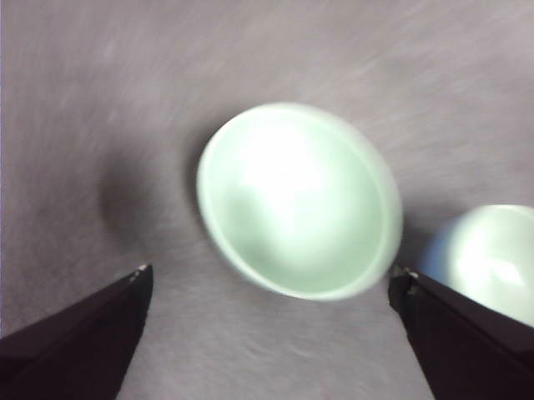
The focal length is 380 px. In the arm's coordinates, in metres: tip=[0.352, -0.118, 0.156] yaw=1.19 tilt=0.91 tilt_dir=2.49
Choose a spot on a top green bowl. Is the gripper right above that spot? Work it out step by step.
Top green bowl: at (299, 202)
Going straight down, the gripper lands at: (204, 340)
Offset right in the picture ≈ 0.068 m
Offset up in the picture ≈ 0.110 m
Picture right, in the arm's axes = (cos(yaw), sin(yaw)) = (cos(1.19), sin(1.19)) = (0.372, 0.928)
Picture up, in the arm's axes = (-sin(yaw), cos(yaw)) = (-0.928, 0.372)
Move = offset right × picture right + offset up × picture up = 0.068 × (0.372, 0.928) + 0.110 × (-0.928, 0.372) = (-0.077, 0.104) m
New position = tip + move = (0.352, -0.118) + (-0.077, 0.104) = (0.275, -0.014) m
Distance to move = √((-0.077)² + 0.104²) = 0.129 m
Lined up (within 0.02 m)? 0.129 ≥ 0.02, so no
